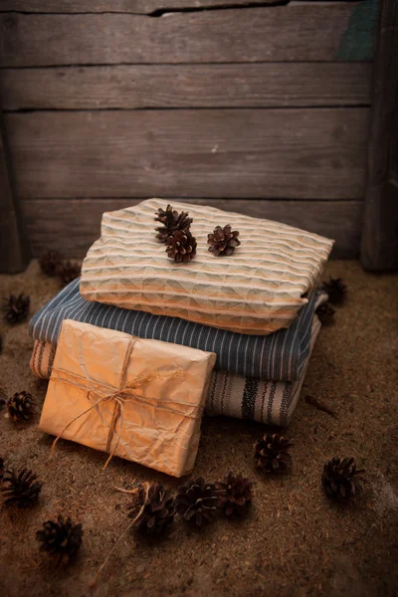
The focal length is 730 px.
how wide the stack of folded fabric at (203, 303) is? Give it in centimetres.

The stack of folded fabric at (203, 303): about 27.6 centimetres.

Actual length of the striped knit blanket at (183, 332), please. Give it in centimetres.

Maybe 30.0 centimetres.

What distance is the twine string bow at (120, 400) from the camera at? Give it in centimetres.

Depth: 76.3 centimetres.

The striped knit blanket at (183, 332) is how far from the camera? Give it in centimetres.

Estimated at 80.7 centimetres.

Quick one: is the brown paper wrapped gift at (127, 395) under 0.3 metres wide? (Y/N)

Y

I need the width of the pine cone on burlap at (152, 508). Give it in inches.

I'd put it at 1.8 inches.

